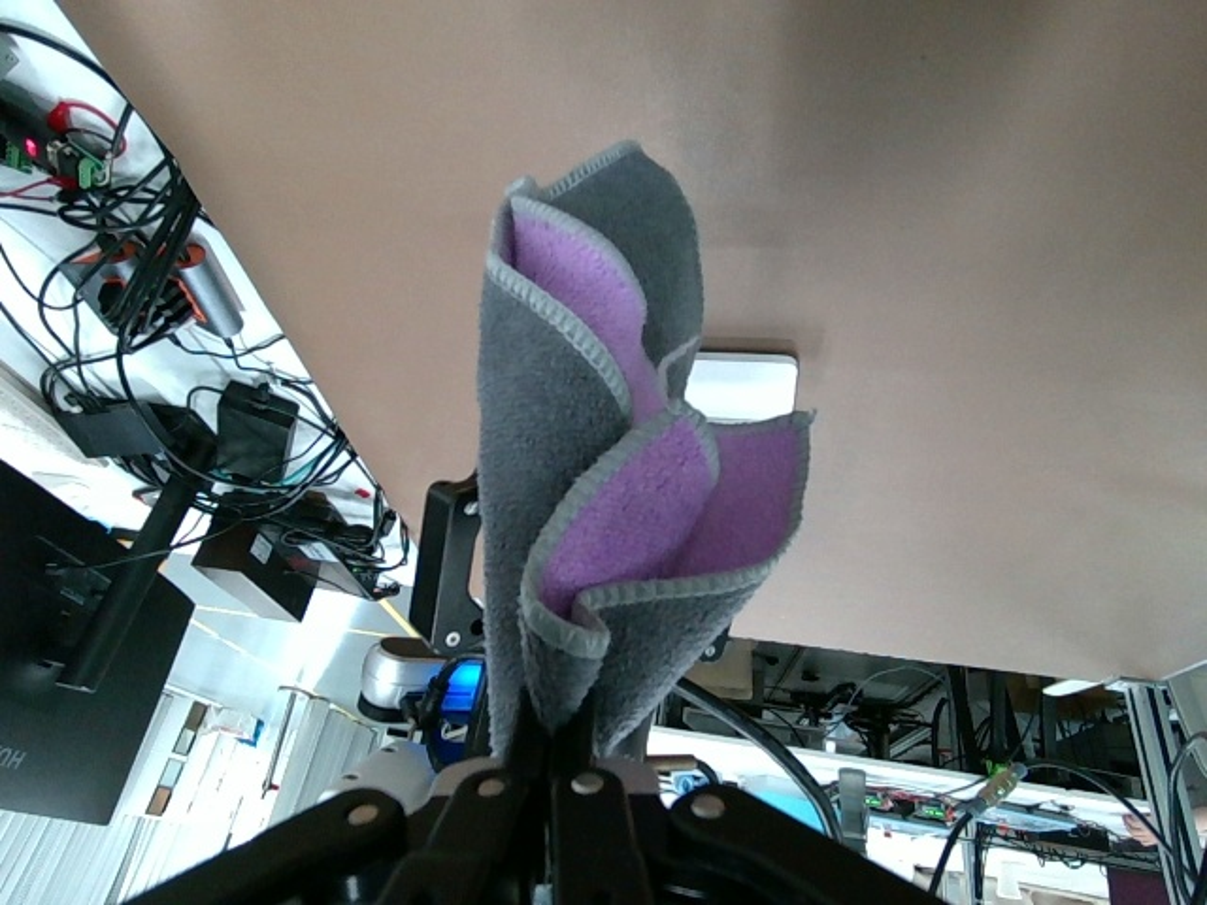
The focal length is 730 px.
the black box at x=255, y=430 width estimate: 8.6 cm
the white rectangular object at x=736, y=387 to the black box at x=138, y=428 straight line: 72.7 cm
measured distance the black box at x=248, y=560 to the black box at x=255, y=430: 31.6 cm
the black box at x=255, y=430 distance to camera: 86.3 cm
